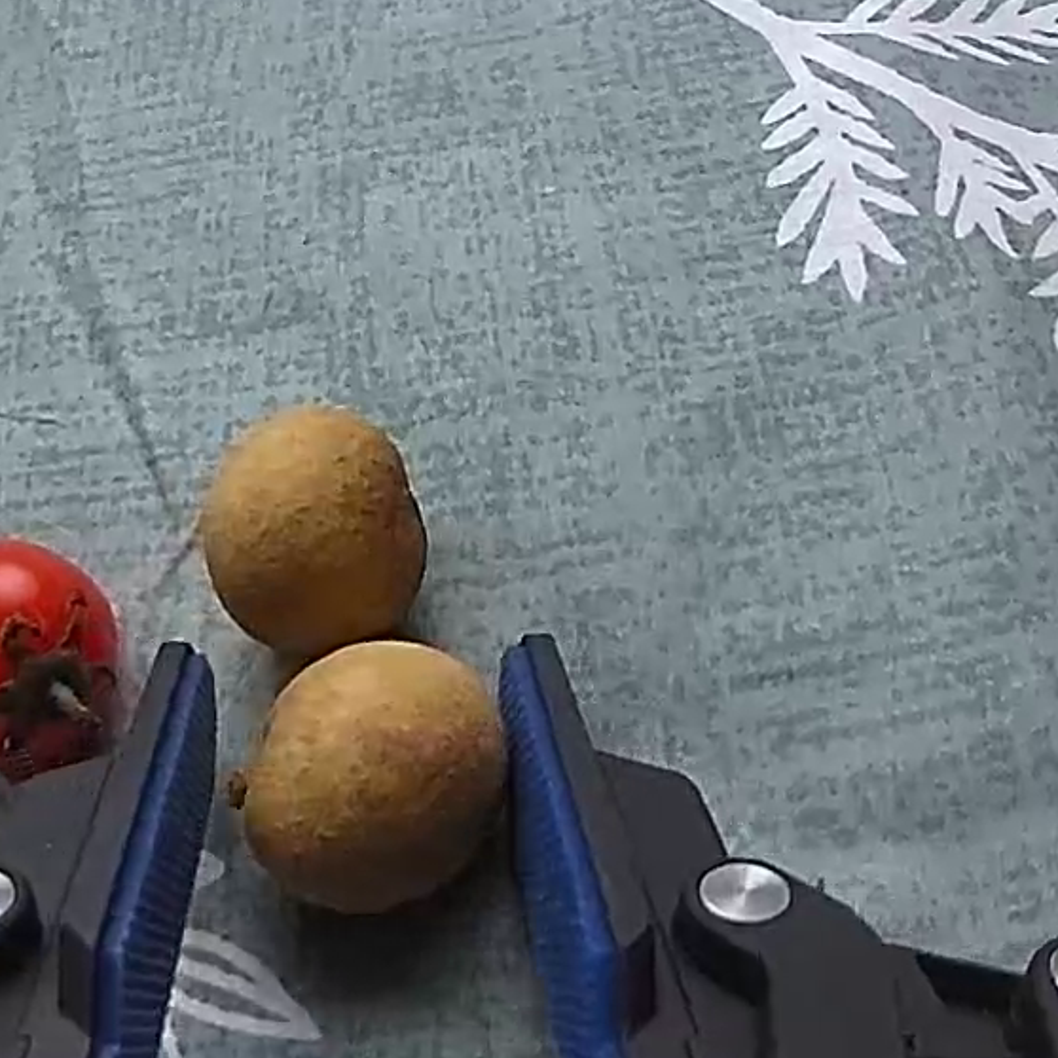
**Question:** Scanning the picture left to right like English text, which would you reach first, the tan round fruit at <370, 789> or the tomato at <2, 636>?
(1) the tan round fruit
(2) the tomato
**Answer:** 2

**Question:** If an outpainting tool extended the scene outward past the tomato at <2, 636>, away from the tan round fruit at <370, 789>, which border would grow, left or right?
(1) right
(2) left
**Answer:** 2

